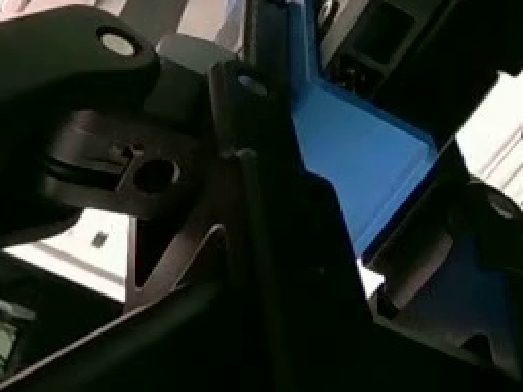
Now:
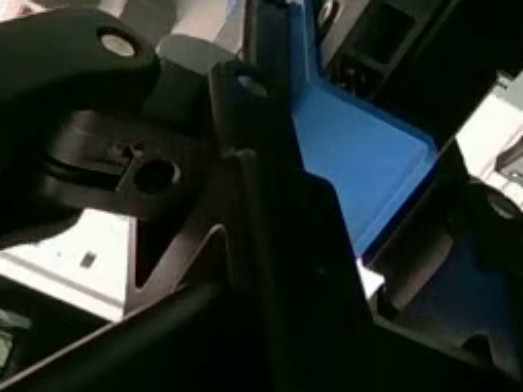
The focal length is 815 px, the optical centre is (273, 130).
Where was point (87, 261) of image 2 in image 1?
[98, 241]
